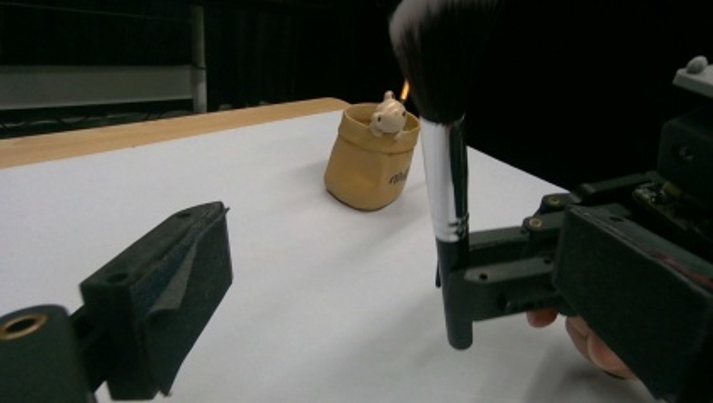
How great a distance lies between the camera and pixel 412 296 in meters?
0.260

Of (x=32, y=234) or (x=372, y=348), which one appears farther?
(x=32, y=234)

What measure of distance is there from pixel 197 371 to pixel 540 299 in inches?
6.51

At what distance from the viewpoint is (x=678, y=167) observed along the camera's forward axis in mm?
157

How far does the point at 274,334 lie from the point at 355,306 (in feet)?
0.184

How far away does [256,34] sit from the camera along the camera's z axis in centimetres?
196.3

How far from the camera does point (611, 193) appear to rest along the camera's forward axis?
0.174 m

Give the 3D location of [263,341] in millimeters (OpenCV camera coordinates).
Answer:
(-53, 79, 206)

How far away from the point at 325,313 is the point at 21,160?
324 mm

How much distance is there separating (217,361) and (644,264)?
191mm

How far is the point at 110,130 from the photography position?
0.419 m

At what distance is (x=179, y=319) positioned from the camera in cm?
6.9

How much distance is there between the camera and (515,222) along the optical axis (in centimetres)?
38.0

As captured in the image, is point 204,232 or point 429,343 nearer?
point 204,232

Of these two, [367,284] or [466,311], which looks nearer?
[466,311]

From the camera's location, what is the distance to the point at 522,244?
15.6 centimetres

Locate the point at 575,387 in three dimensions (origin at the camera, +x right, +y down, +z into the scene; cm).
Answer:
(13.4, 11.3, 22.2)
